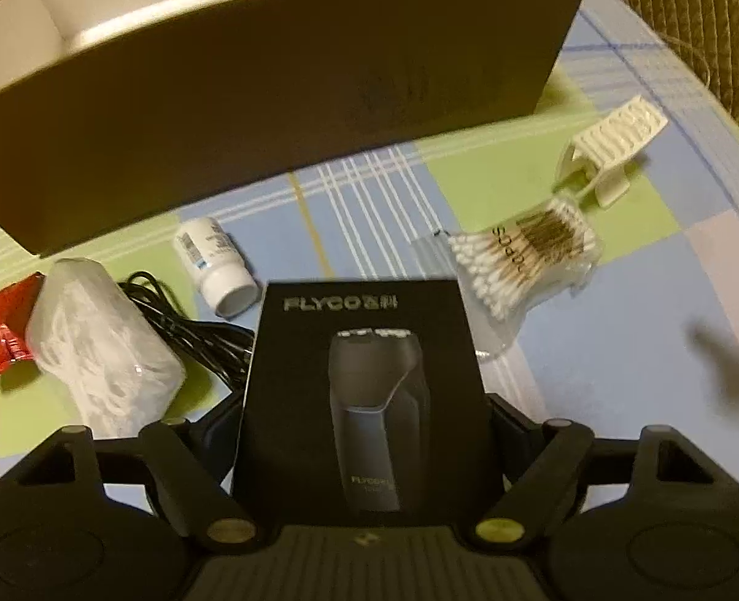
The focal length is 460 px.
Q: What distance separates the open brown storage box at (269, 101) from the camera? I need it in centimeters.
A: 20.2 cm from the camera.
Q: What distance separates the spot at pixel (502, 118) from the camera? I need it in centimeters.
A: 27.6 cm from the camera.
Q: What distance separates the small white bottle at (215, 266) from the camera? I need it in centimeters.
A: 20.7 cm from the camera.
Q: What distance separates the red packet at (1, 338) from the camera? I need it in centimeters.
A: 18.6 cm from the camera.
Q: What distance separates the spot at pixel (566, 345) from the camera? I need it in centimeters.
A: 22.2 cm from the camera.
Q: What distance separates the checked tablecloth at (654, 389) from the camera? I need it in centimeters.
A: 21.2 cm from the camera.
